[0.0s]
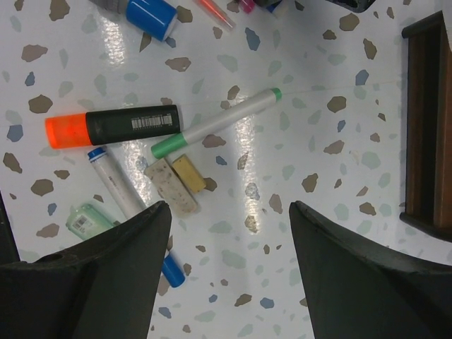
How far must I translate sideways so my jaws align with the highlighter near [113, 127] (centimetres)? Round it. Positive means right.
-9
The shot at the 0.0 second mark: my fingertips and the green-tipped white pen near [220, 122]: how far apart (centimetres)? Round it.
11
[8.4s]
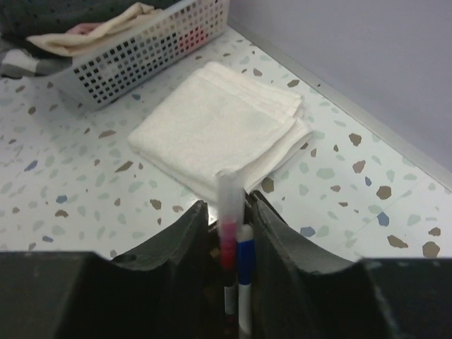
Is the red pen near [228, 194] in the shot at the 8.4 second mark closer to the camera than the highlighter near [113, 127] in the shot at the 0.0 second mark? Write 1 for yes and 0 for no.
1
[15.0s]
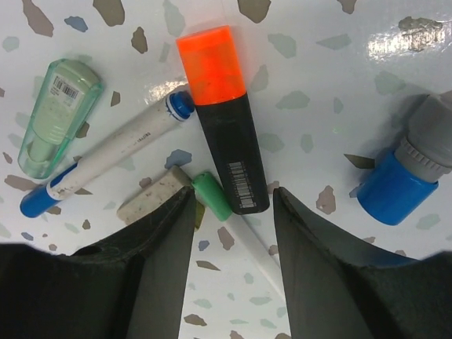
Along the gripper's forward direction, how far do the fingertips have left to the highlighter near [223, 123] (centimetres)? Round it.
3
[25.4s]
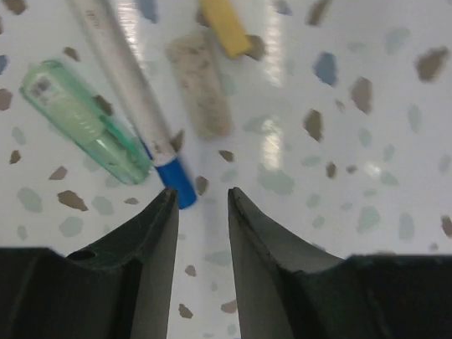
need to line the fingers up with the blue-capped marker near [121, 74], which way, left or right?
left
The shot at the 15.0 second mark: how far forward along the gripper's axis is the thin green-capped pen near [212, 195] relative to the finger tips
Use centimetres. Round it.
2
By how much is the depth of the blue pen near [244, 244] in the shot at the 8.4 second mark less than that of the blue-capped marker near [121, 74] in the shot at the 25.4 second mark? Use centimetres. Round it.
3
